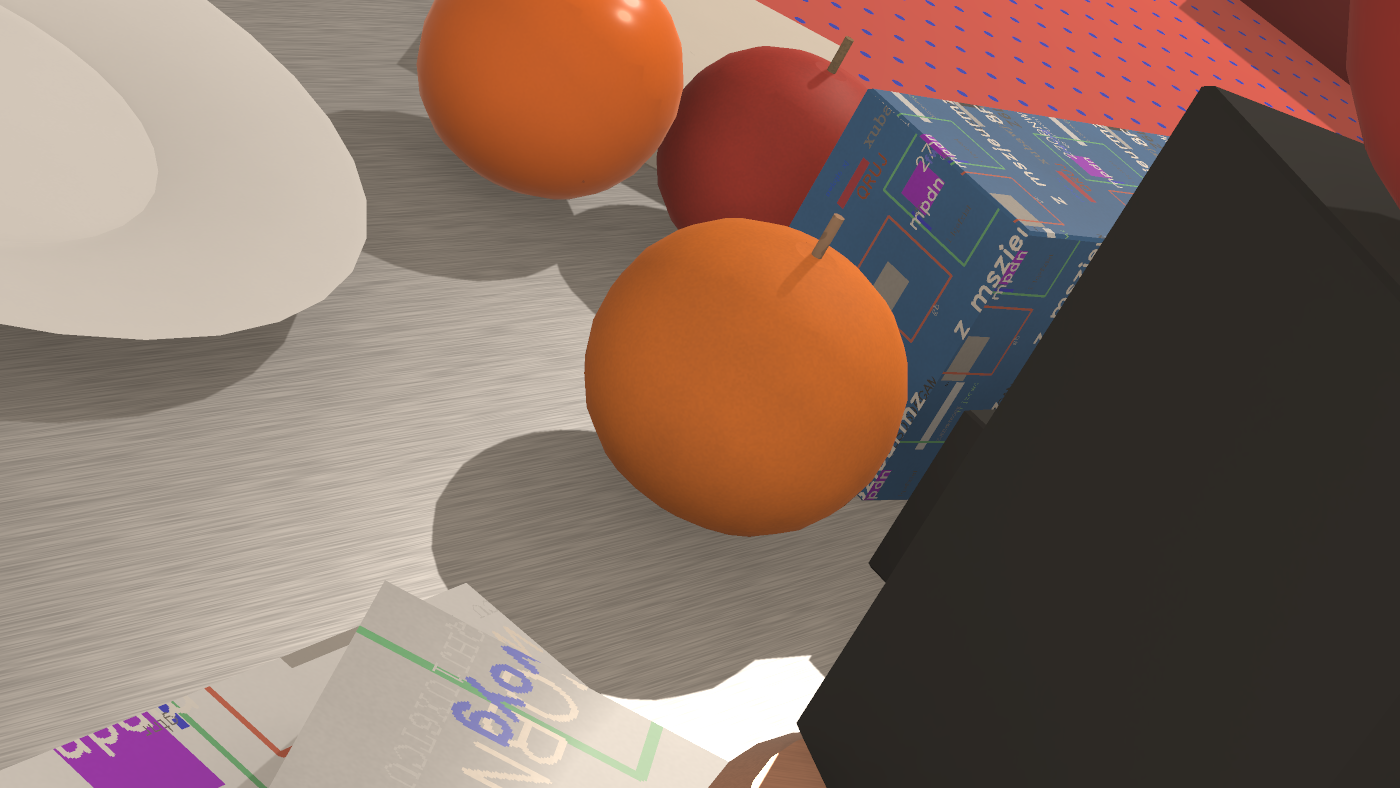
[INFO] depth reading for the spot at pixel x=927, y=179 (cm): 60.7
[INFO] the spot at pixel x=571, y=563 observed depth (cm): 53.1
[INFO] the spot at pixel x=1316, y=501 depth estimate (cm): 24.7
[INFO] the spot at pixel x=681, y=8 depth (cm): 79.1
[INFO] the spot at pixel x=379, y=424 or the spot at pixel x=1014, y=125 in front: spot at pixel x=379, y=424
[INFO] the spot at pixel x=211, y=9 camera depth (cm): 64.1
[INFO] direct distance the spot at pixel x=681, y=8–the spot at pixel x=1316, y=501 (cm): 56.3
